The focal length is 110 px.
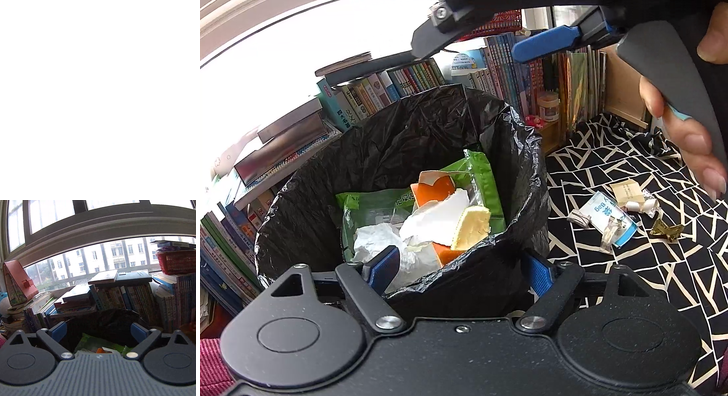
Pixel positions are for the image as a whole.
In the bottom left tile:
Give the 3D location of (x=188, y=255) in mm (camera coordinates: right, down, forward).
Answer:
(334, -156, 296)

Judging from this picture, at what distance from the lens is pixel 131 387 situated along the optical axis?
3.5 cm

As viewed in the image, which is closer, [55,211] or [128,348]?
[128,348]

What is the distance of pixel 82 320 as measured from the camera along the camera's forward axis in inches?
14.64

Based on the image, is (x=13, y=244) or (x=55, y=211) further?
(x=13, y=244)

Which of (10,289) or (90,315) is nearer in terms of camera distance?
(90,315)

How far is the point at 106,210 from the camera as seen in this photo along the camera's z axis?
1.204 ft

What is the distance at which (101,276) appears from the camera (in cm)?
42.2

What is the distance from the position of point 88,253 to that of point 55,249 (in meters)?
0.175

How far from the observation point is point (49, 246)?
0.499m

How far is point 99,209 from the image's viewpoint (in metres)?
0.369

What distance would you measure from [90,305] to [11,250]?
765 mm

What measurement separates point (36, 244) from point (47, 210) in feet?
0.692

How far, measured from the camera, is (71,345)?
0.370 meters

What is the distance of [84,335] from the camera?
0.369 metres

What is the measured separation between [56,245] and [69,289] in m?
0.245

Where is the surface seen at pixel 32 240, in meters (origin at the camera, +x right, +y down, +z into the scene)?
(-0.347, -0.301, 0.464)
